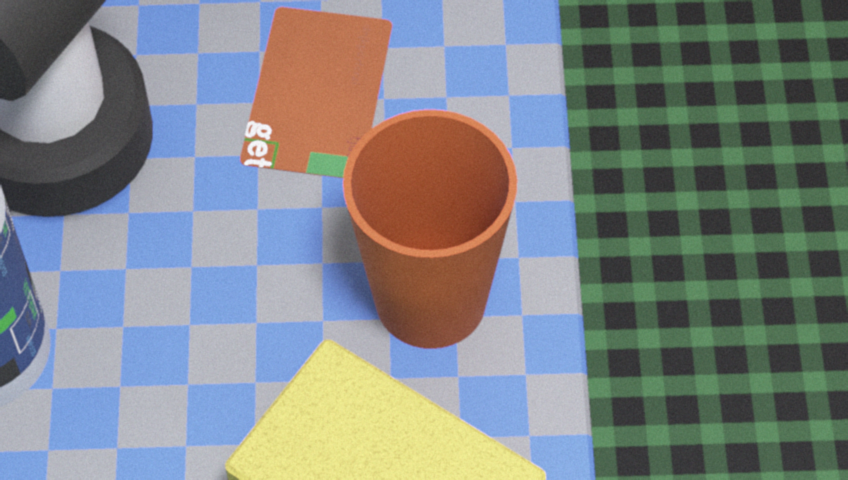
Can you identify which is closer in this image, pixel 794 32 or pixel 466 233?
pixel 466 233

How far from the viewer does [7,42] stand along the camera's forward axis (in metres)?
0.78

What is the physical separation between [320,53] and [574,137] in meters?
0.76

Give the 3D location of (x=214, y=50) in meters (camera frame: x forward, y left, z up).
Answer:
(0.941, 0.094, 0.085)

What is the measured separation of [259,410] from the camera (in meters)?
0.85

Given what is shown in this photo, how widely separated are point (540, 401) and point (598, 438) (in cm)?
70.6

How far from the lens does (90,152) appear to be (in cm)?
87.2

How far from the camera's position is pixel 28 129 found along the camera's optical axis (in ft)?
2.85

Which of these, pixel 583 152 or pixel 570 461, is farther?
pixel 583 152

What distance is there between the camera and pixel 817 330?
5.225ft

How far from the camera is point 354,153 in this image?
2.633 ft

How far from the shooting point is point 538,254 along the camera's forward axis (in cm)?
88.7

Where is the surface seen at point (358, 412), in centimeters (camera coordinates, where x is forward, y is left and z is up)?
(80.9, 2.5, -6.6)

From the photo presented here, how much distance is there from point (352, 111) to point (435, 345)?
12.3 cm

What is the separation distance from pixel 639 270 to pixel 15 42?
2.948 ft

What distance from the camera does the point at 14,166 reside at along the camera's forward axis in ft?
2.85
